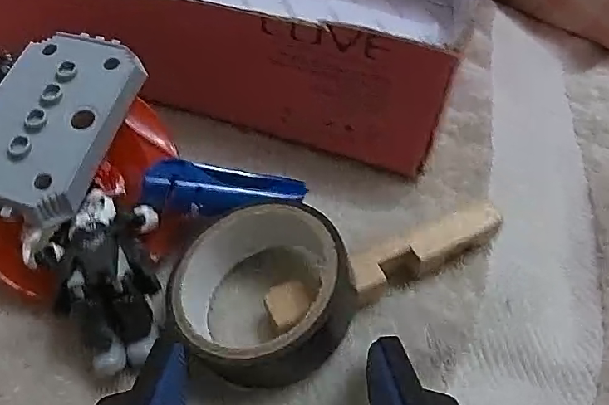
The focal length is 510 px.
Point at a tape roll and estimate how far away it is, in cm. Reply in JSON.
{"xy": [262, 294], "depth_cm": 14.4}
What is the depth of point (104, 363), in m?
0.120
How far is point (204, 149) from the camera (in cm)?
18.3
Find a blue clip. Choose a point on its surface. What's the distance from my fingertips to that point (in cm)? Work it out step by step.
Where the fingertips would meet: pixel (284, 360), depth ≈ 12.9 cm
Blue clip: pixel (220, 186), depth ≈ 14.5 cm
Forward = object depth - fingertip depth = 14.5 - 12.9 = 1.6 cm
Right of the fingertips ≈ -1.8 cm
Down from the fingertips ≈ -4.6 cm
Total distance = √(forward² + right² + down²) = √(1.6² + (-1.8)² + (-4.6)²) = 5.2 cm
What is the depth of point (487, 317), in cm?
14.3
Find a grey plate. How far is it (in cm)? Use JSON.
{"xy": [50, 128], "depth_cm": 13.4}
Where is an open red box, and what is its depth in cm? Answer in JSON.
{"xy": [195, 53], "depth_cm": 17.4}
